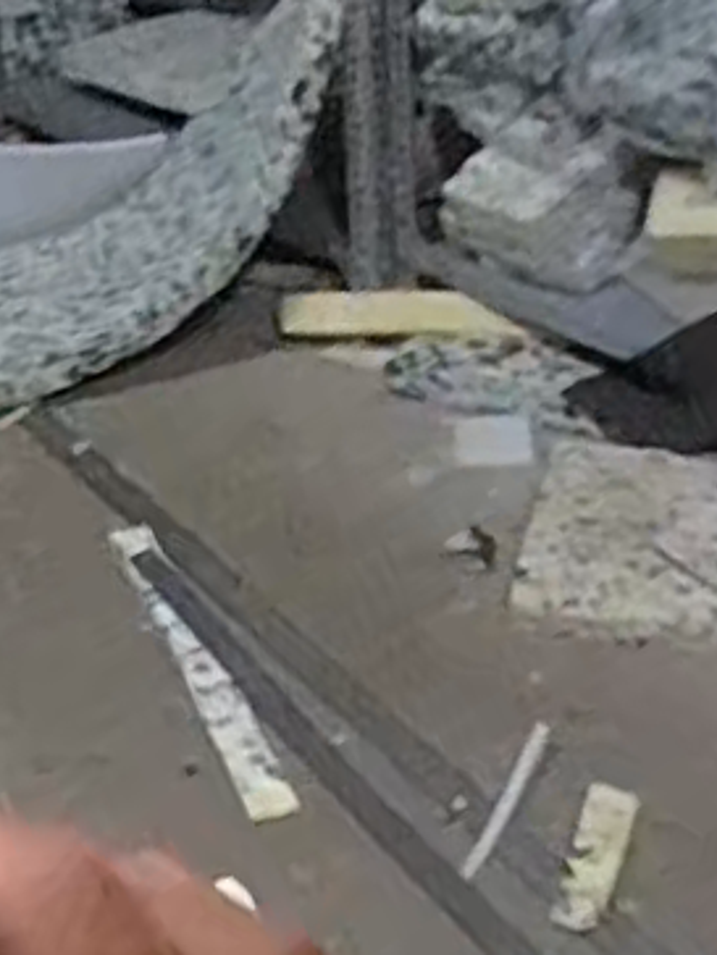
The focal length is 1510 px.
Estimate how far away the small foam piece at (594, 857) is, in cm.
110.7
